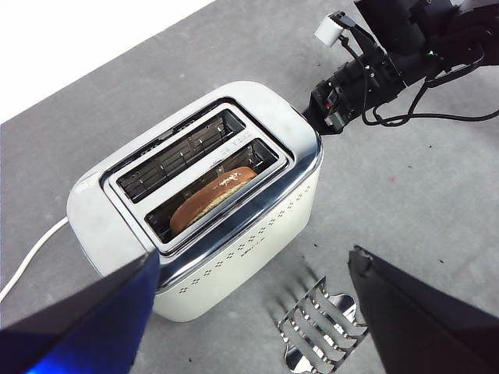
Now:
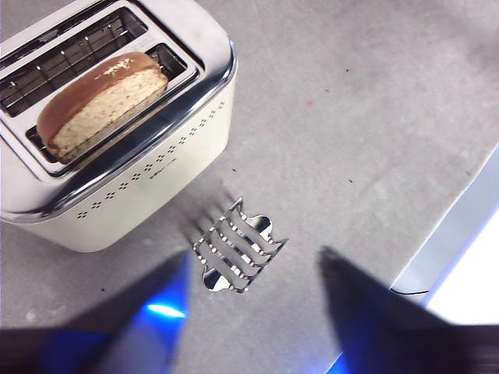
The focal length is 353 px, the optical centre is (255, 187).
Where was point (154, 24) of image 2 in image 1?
[251, 122]
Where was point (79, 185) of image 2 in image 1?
[184, 265]
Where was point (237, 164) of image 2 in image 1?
[318, 240]
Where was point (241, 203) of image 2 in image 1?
[324, 281]
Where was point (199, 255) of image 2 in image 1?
[281, 333]
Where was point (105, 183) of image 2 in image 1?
[205, 262]
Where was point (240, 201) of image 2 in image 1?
[323, 278]
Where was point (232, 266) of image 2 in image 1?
[314, 346]
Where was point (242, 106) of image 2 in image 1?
[324, 183]
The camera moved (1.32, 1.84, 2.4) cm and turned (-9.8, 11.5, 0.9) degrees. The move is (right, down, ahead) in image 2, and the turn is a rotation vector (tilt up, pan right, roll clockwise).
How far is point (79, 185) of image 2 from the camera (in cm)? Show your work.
Same point in image 1: (184, 265)
Lens distortion: small
With the camera's turn undone = (184, 265) rotated by (9.8, -11.5, -0.9) degrees = (109, 208)
Shift in x = 109 - 79 = 30 px
Pixels from centre = 109 - 255 = -146 px
Depth = (focal length * move right - pixels from centre * move ahead) / shift = (353 * 1.32 - (-146) * 2.4) / 30 = (465.96 - (-350.4)) / 30 = 816.36 / 30 = 27.2 cm
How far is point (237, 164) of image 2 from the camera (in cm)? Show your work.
Same point in image 1: (318, 240)
Lens distortion: small
With the camera's turn undone = (318, 240) rotated by (9.8, -11.5, -0.9) degrees = (246, 178)
Shift in y = 178 - 164 = 14 px
Pixels from centre = 178 - 187 = -9 px
Depth = (focal length * move down - pixels from centre * move ahead) / shift = (353 * 1.84 - (-9) * 2.4) / 14 = (649.52 - (-21.6)) / 14 = 671.12 / 14 = 47.9 cm
